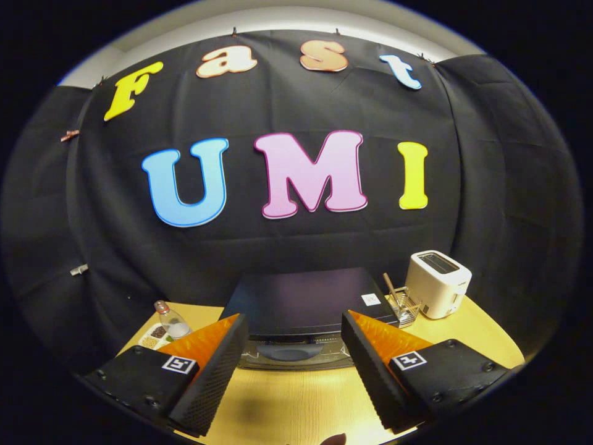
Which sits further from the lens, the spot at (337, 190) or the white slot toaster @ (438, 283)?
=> the spot at (337, 190)
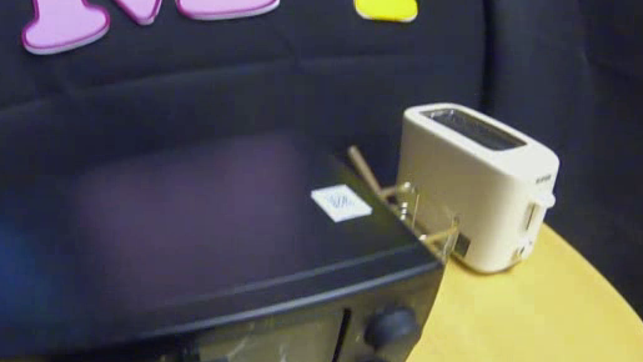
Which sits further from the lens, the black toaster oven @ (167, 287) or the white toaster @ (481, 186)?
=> the white toaster
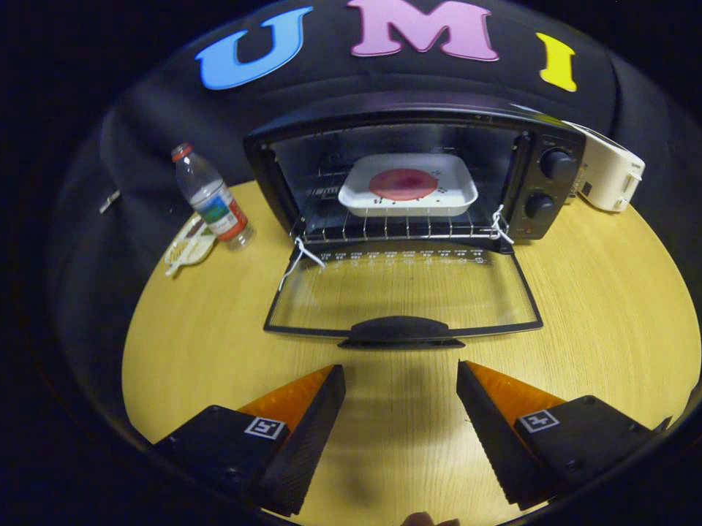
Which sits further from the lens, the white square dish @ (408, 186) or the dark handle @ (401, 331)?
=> the white square dish
